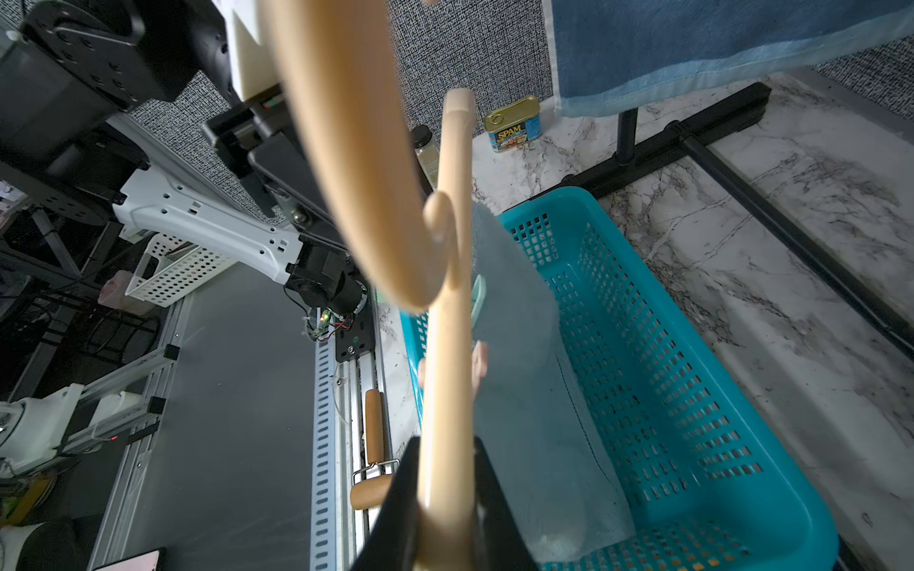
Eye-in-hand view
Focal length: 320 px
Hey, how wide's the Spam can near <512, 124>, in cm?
Around 9.4 cm
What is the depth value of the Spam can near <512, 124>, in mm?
Around 578 mm
